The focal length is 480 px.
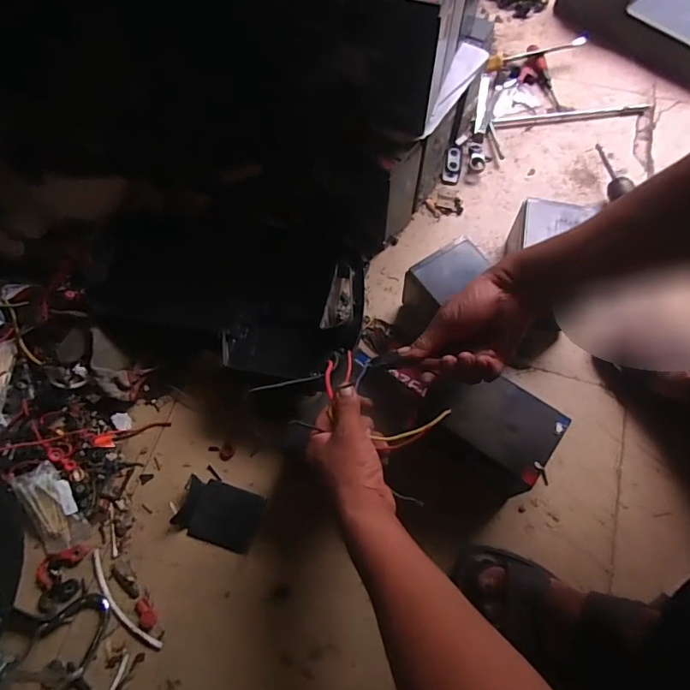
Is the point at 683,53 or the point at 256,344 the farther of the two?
the point at 683,53

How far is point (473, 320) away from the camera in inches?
19.41

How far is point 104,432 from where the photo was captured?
646mm

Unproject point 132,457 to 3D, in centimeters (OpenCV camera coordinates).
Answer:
(-28.6, 15.1, 64.4)

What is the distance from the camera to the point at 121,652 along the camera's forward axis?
55.4cm

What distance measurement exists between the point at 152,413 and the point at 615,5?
1.102m

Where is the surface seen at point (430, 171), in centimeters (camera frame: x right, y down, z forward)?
(14.4, -29.2, 80.7)

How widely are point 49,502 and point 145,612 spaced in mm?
184

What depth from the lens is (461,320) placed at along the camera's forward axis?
49.5cm

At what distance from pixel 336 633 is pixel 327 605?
0.100 ft

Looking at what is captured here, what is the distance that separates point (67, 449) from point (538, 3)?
1202mm

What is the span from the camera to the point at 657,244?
42.1 cm

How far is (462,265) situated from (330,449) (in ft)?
1.055

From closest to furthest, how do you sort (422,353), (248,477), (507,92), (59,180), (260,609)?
(422,353) < (260,609) < (248,477) < (59,180) < (507,92)

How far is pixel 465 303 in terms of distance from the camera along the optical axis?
49.5 centimetres

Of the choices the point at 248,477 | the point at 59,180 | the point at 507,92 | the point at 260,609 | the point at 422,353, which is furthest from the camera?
the point at 507,92

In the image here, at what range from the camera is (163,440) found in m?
0.653

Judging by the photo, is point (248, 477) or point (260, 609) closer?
point (260, 609)

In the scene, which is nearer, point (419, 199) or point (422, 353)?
point (422, 353)

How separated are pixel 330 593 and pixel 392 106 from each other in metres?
0.607

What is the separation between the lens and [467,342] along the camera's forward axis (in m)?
0.517

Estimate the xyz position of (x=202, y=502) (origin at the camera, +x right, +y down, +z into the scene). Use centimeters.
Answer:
(-18.4, 20.4, 61.7)

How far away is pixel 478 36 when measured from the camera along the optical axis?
0.705 meters
